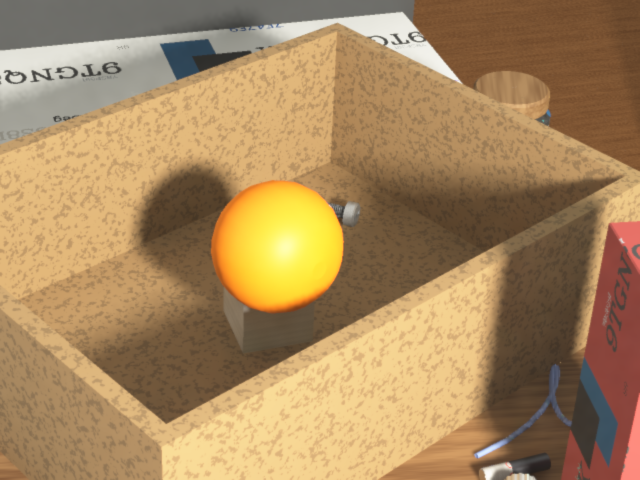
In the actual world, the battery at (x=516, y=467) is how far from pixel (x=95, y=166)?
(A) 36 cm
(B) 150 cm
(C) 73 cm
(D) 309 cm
(A)
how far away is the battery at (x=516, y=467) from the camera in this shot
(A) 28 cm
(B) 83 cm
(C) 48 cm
(B)
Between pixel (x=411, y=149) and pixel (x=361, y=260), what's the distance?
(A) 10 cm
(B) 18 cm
(A)
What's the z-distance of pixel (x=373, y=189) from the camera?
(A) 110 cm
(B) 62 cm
(A)
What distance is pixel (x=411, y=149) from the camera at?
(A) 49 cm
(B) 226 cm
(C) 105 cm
(C)
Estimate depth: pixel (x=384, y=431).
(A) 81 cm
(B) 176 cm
(A)
